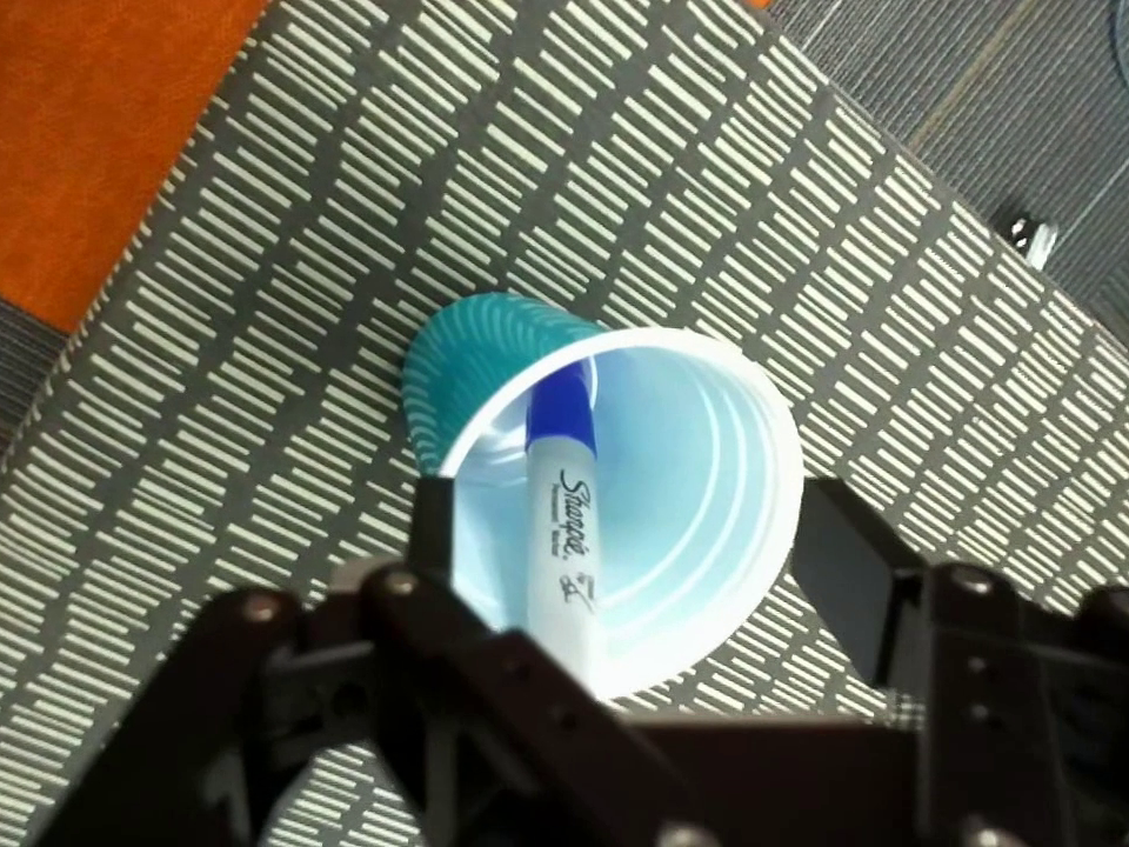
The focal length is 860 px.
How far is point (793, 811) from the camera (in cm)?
8.3
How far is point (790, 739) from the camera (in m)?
0.093
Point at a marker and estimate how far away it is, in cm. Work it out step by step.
Location: (565, 529)
Endpoints: (532, 526), (598, 526)
Size in the image = 598 − 532 = 66 px
Actual size ≈ 1.8 cm
Depth = focal length × actual size / size in the image = 860 × 1.8 / 66 = 23.5 cm
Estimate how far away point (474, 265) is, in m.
0.293
